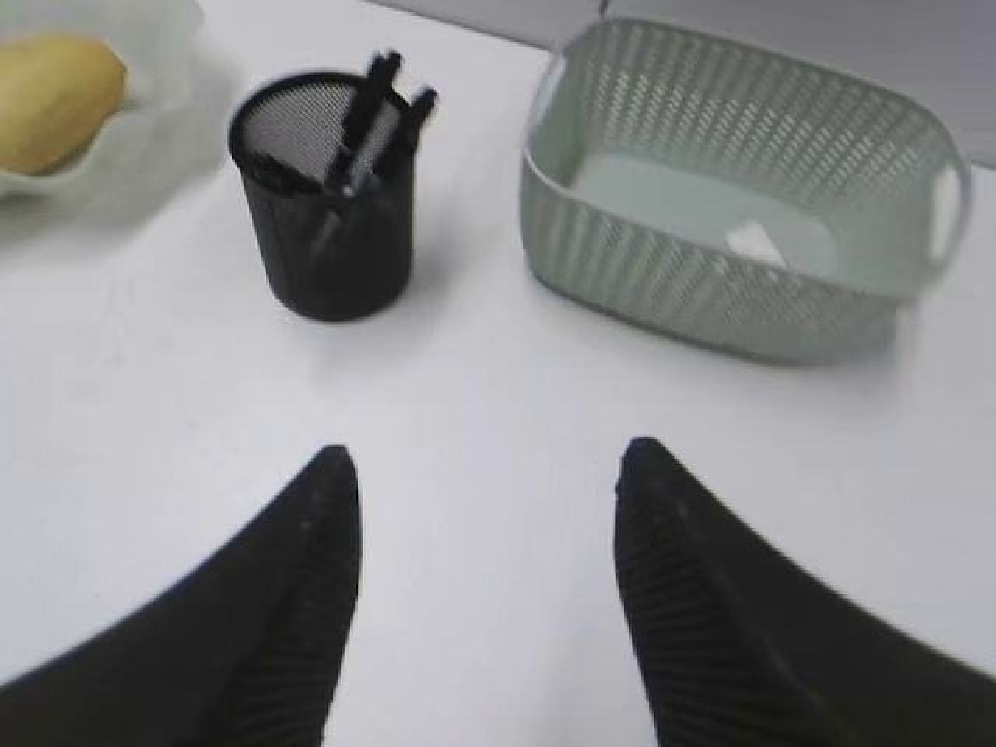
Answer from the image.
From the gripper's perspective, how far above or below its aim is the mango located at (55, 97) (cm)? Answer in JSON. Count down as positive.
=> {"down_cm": -2.7}
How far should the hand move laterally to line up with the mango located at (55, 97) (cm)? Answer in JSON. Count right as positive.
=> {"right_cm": -21.4}
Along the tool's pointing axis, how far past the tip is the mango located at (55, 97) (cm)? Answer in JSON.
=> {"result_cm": 30.9}
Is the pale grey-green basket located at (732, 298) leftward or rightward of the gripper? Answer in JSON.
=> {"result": "right"}
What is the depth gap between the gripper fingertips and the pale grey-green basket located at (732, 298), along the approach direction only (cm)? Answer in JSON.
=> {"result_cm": 21.6}
